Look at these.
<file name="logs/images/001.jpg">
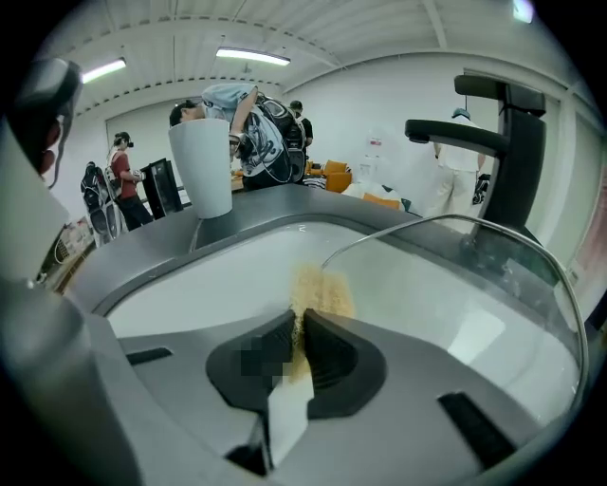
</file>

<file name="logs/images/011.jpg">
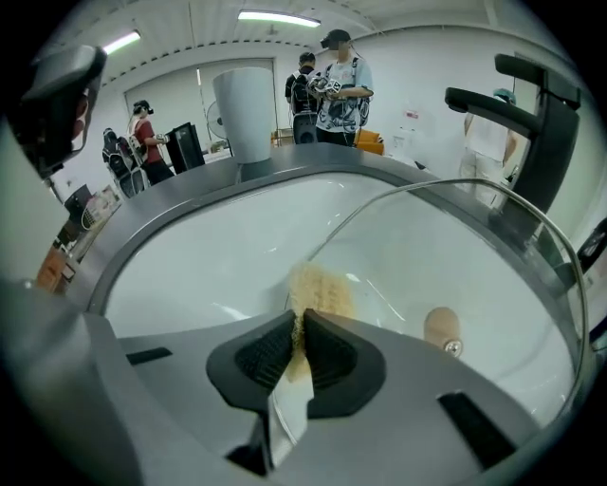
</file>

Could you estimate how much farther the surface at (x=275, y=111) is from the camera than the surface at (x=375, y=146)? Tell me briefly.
Around 2.2 feet, I think.
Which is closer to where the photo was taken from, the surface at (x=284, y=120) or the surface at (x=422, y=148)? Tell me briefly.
The surface at (x=422, y=148) is the nearer one.
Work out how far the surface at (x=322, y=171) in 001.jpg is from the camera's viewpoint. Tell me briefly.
Its depth is about 9.8 feet.
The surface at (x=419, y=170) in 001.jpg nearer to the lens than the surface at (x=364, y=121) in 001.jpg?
yes
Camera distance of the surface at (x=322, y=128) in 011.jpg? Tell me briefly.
It's 3.4 feet away.
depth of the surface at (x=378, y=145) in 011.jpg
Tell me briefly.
Roughly 7.2 feet from the viewpoint.
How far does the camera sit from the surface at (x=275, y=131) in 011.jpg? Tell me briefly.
The depth is 10.4 feet.
